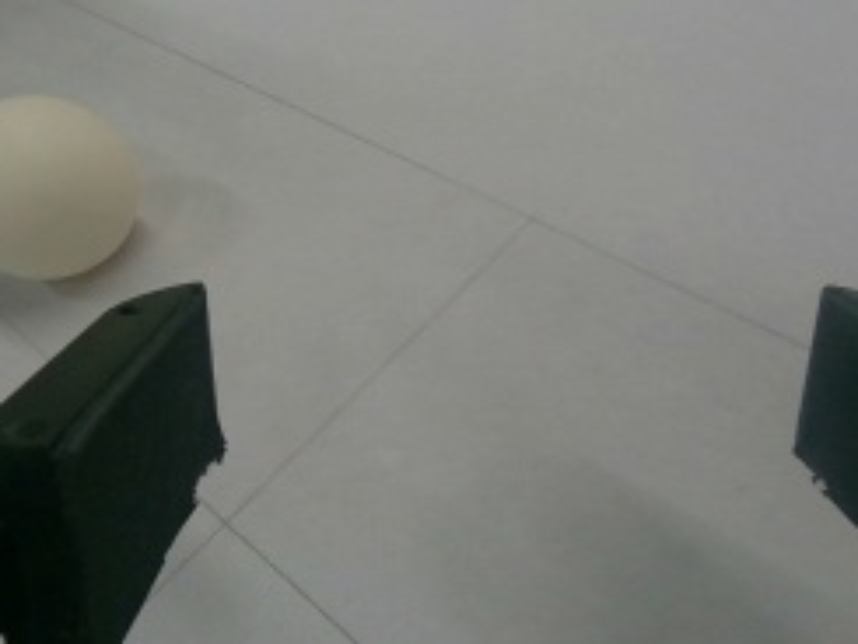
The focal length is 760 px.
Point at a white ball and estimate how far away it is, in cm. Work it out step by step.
Position in the image: (36, 183)
Opposite edges: (26, 274), (51, 101)
Size in the image = sqrt((51 - 26)^2 + (274 - 101)^2) = 175 px
Actual size ≈ 3.7 cm
Depth = focal length * actual size / size in the image = 760 * 3.7 / 175 = 16.1 cm
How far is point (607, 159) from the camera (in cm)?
18.7
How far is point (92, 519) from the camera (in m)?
0.067
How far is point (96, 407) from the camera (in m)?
0.069
